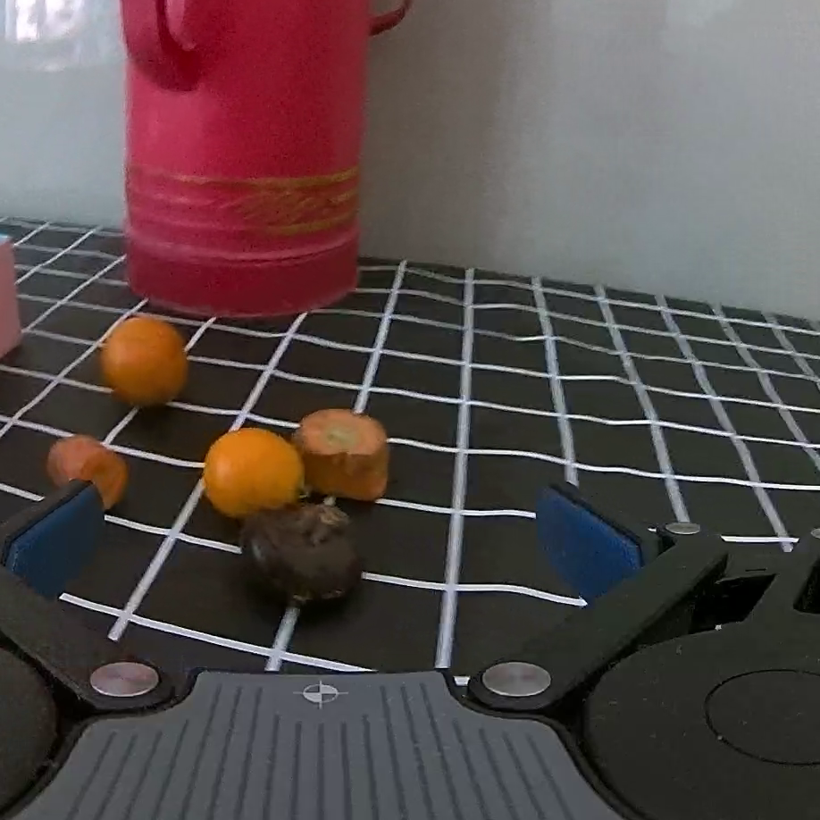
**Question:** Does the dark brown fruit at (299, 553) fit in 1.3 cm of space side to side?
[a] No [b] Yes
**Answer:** [a] No

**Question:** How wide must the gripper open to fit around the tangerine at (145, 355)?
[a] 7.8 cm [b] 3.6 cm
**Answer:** [b] 3.6 cm

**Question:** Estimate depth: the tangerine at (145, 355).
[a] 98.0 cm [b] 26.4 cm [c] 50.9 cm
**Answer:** [b] 26.4 cm

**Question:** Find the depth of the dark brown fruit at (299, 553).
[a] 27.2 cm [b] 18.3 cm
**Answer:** [b] 18.3 cm

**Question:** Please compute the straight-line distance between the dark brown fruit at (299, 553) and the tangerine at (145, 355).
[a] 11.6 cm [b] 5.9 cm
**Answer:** [a] 11.6 cm

